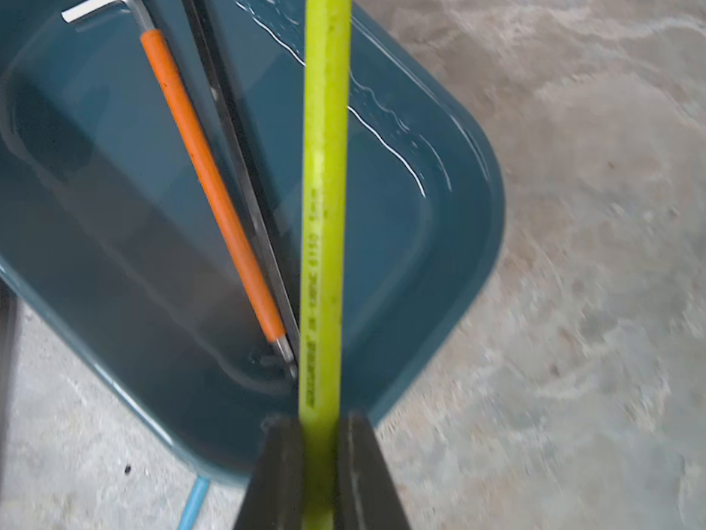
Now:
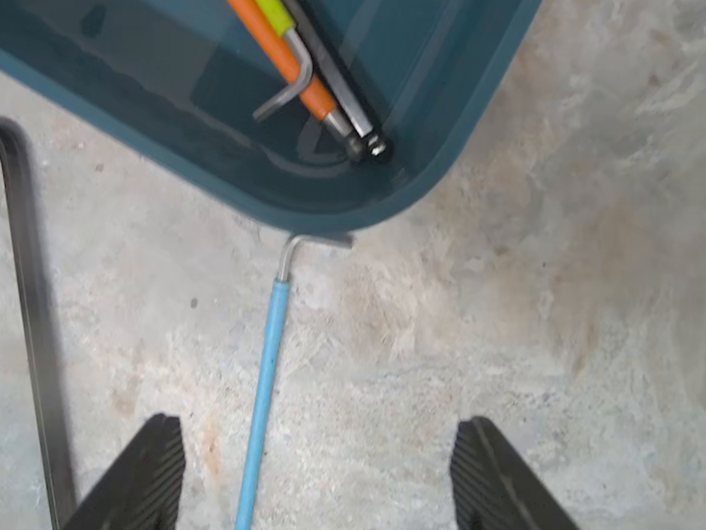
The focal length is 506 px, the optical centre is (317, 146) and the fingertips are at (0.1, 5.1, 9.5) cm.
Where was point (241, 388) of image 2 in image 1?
out of view
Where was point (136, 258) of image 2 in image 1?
[88, 417]
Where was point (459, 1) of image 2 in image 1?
[406, 268]
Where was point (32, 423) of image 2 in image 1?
out of view
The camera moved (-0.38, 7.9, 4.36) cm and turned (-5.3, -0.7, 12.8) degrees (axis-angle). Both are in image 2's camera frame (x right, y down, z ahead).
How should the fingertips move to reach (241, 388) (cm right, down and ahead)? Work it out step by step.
Same point in image 1: out of view, so can't triangulate
Depth by eye ≈ 21.8 cm
Right of the camera ≈ -3.3 cm
Down from the camera ≈ 9.7 cm
Offset = (right, down, depth) − fingertips = (-3.3, 9.7, 21.8) − (0.1, 5.1, 9.5) = (-3.4, 4.6, 12.3) cm
If I closed now, would that point be between the fingertips? no
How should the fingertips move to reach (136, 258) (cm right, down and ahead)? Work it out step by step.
Same point in image 1: (88, 417)
Lens distortion: small, but non-square pixels can throw off triangulation
Depth by eye ≈ 22.2 cm
Right of the camera ≈ -7.9 cm
Down from the camera ≈ 4.6 cm
Offset = (right, down, depth) − fingertips = (-7.9, 4.6, 22.2) − (0.1, 5.1, 9.5) = (-8.0, -0.5, 12.7) cm
If I closed now, would that point be between the fingertips? no
